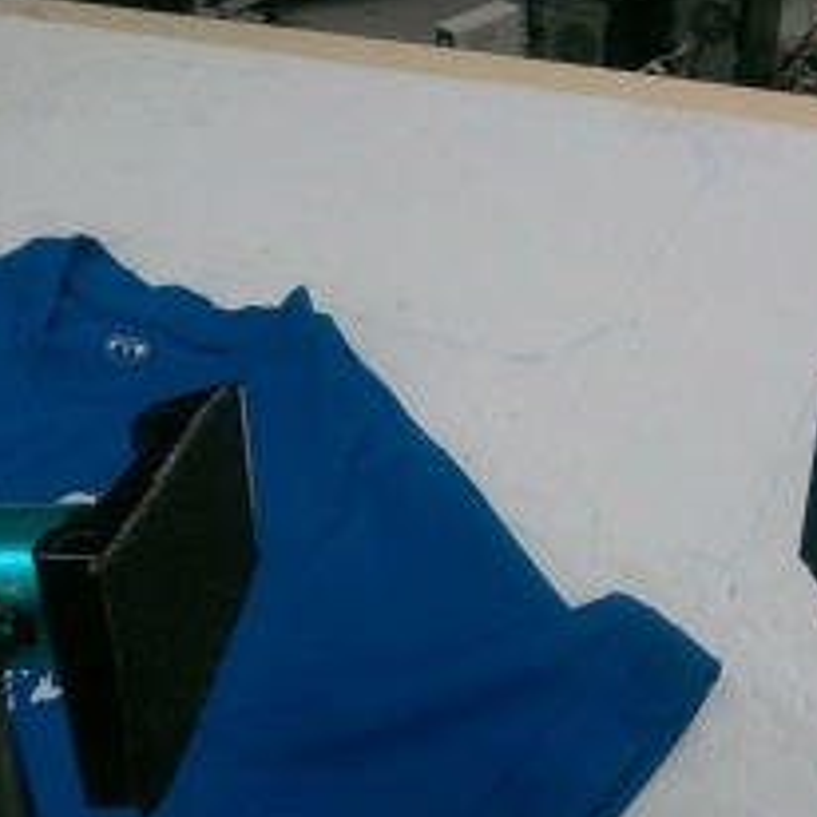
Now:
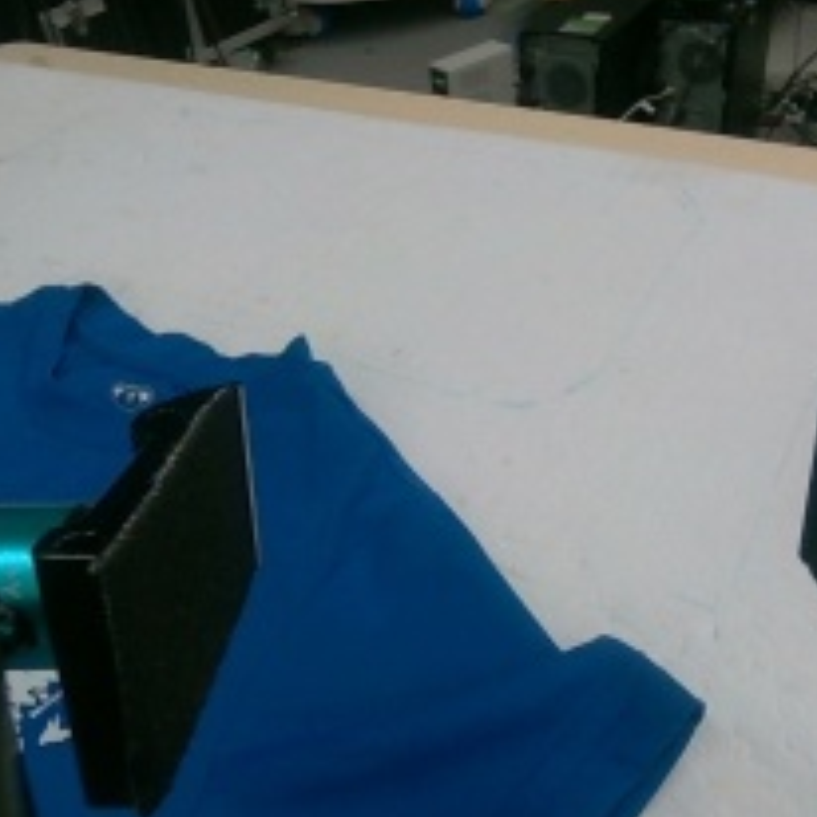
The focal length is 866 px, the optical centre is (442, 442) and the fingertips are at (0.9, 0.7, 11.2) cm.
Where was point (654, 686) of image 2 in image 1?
[668, 644]
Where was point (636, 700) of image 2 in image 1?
[649, 659]
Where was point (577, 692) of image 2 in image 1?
[587, 652]
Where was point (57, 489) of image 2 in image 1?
[52, 443]
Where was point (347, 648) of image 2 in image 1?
[349, 606]
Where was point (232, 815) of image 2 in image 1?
[233, 778]
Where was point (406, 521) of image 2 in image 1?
[411, 476]
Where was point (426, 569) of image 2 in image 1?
[431, 525]
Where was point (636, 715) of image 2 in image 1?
[649, 675]
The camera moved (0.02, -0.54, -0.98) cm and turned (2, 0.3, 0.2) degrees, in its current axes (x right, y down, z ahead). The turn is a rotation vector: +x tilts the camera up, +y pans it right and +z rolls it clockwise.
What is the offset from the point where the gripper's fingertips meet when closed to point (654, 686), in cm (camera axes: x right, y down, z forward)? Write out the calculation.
In image 1: (668, 644)
Lens distortion: small
With the camera's turn undone = (668, 644) rotated by (-2, -0.3, -0.2) degrees = (666, 675)
Parallax in x = 666 − 654 = 12 px
Pixels from centre = 666 − 442 = 224 px
Depth = (focal length × move right − pixels from centre × move ahead) / parallax = (866 × 0.02 − 224 × (-0.98)) / 12 = (17.32 − (-219.52)) / 12 = 236.84 / 12 = 19.7 cm
Right of the camera = (x − centre x) × depth / focal length = (654 − 442) × 19.7 / 866 = 4.8 cm
Down from the camera = (y − centre y) × depth / focal length = (686 − 442) × 19.7 / 866 = 5.6 cm
Offset = (right, down, depth) − fingertips = (4.8, 5.6, 19.7) − (0.9, 0.7, 11.2) = (3.9, 4.9, 8.5) cm
Would closing now pinch that exact spot? no
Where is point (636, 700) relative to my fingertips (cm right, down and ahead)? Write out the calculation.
In image 1: (649, 659)
Lens distortion: small
With the camera's turn undone = (649, 659) rotated by (-2, -0.3, -0.2) degrees = (647, 690)
Parallax in x = 647 − 636 = 11 px
Pixels from centre = 647 − 442 = 205 px
Depth = (focal length × move right − pixels from centre × move ahead) / parallax = (866 × 0.02 − 205 × (-0.98)) / 11 = (17.32 − (-200.9)) / 11 = 218.22 / 11 = 19.8 cm
Right of the camera = (x − centre x) × depth / focal length = (636 − 442) × 19.8 / 866 = 4.4 cm
Down from the camera = (y − centre y) × depth / focal length = (700 − 442) × 19.8 / 866 = 5.9 cm
Offset = (right, down, depth) − fingertips = (4.4, 5.9, 19.8) − (0.9, 0.7, 11.2) = (3.5, 5.2, 8.6) cm
Would closing now pinch that exact spot? no
